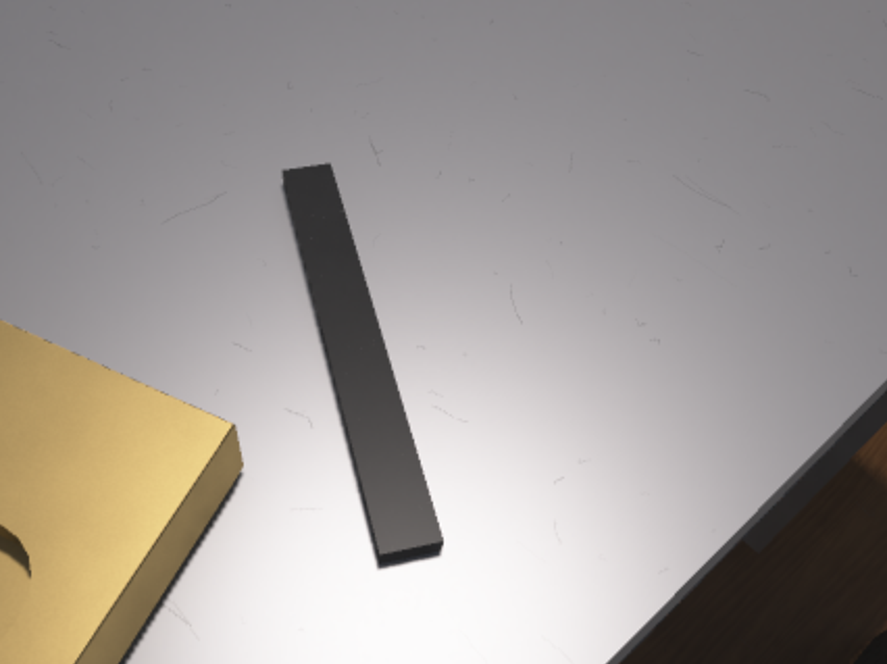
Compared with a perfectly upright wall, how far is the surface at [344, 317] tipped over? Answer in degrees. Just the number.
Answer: 90
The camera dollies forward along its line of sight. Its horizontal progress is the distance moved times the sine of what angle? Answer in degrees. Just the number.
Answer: 37
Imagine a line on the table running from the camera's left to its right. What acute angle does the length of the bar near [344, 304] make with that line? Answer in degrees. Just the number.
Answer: 74
